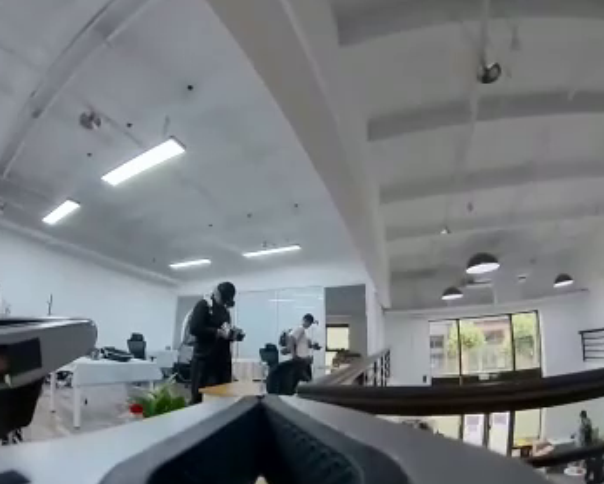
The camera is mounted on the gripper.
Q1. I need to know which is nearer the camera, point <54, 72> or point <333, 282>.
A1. point <54, 72>

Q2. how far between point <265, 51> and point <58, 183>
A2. approx. 5.27 metres

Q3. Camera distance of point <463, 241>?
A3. approx. 6.12 metres

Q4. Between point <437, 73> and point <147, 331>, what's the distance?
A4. approx. 7.83 metres

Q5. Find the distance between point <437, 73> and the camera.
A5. approx. 2.65 metres

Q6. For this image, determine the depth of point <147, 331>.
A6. approx. 5.98 metres

